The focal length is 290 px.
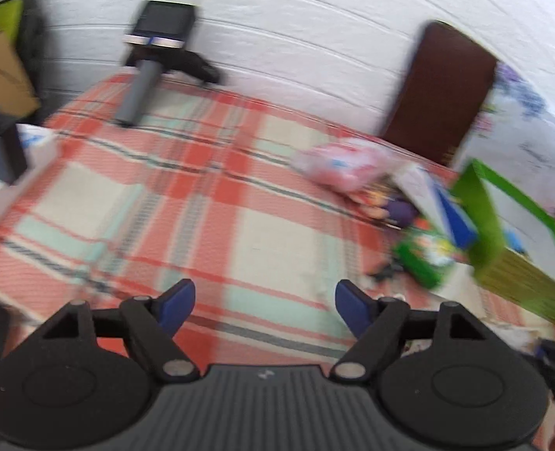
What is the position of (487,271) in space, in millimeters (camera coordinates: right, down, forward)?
(254, 57, 282)

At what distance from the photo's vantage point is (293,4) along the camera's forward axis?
35.8cm

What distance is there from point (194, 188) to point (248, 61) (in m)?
0.288

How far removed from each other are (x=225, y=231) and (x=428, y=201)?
0.226 m

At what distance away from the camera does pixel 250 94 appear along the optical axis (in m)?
0.475

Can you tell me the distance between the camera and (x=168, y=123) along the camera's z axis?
334mm

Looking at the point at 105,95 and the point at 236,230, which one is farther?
the point at 105,95

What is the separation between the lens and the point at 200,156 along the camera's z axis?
1.005ft

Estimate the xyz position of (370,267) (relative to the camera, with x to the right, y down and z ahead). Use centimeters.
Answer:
(9.1, 4.1, 27.3)

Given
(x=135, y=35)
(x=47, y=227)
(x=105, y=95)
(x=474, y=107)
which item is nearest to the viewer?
(x=47, y=227)

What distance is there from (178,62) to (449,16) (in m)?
0.447

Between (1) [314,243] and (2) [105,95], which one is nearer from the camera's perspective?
(1) [314,243]

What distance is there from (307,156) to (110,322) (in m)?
0.283

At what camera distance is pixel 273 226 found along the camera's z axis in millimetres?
269

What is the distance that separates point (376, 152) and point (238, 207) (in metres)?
0.179

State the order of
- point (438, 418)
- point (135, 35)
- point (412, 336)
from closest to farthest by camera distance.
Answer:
1. point (438, 418)
2. point (412, 336)
3. point (135, 35)

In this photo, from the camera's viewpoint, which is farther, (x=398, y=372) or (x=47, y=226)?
(x=47, y=226)

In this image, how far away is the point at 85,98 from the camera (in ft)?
1.085

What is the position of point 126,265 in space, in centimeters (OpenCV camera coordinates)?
(-11.5, 3.2, 20.0)

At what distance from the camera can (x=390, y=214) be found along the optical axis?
0.303 m

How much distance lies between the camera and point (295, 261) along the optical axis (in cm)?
25.0

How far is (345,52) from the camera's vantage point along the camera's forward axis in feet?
1.344

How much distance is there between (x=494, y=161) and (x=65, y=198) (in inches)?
28.74
